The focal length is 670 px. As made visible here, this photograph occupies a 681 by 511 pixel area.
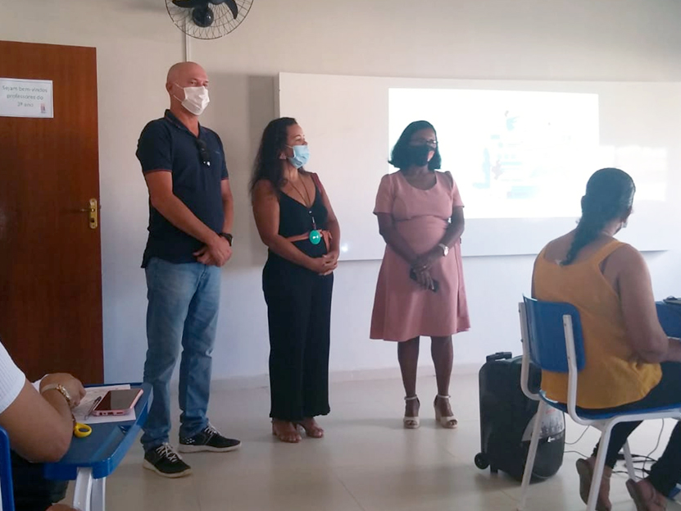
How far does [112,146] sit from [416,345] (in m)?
2.04

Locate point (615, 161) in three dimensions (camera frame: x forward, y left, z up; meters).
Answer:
(4.58, -1.90, 0.65)

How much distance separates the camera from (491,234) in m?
4.38

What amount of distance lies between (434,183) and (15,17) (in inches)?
95.1

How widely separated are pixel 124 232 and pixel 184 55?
1078 millimetres

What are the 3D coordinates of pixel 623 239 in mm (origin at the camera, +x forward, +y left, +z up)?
(4645, -1983, 115)

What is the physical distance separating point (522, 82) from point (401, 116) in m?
0.88

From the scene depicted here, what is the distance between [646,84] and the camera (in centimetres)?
457

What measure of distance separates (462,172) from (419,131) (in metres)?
1.23

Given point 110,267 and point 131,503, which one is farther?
point 110,267

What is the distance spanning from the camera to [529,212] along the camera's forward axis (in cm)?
445

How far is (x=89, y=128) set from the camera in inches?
140

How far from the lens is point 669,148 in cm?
465

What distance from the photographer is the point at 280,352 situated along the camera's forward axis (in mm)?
2958

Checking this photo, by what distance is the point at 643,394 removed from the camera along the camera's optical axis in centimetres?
193

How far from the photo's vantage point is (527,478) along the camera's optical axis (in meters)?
2.25

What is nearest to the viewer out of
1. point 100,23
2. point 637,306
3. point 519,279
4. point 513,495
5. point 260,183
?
point 637,306

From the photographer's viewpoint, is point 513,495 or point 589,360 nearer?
point 589,360

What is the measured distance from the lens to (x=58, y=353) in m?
3.55

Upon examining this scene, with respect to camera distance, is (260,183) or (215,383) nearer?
(260,183)

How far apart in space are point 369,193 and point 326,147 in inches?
15.5

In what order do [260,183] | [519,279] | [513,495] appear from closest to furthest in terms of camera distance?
1. [513,495]
2. [260,183]
3. [519,279]

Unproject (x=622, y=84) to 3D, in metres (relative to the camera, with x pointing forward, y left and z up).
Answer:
(4.54, -1.93, 1.17)
